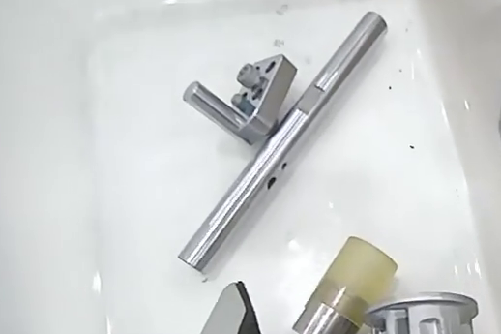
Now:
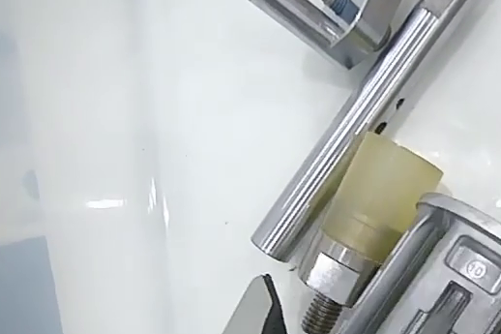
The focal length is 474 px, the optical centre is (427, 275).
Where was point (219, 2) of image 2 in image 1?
[152, 106]
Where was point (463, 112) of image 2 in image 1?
[329, 170]
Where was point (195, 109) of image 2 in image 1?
[132, 176]
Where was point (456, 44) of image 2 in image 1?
[322, 130]
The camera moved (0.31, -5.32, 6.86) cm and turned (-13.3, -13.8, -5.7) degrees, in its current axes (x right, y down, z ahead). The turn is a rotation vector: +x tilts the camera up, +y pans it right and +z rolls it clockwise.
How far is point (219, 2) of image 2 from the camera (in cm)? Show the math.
In image 1: (152, 106)
Lens distortion: too large to triangulate
Depth by eye ≈ 15.8 cm
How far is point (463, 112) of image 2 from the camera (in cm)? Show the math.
In image 1: (329, 170)
Lens distortion: small
Without the rotation = (329, 170) rotated by (13.3, 13.8, 5.7) degrees = (459, 45)
Disparity in y = 45 - 112 = -67 px
Pixels from centre = 45 - 275 = -230 px
Depth = (focal length × move down - pixels from centre × move ahead) / disparity = (474 × (-5.32) - (-230) × 6.86) / (-67) = (-2521.68 - (-1577.8)) / (-67) = -943.88 / (-67) = 14.1 cm
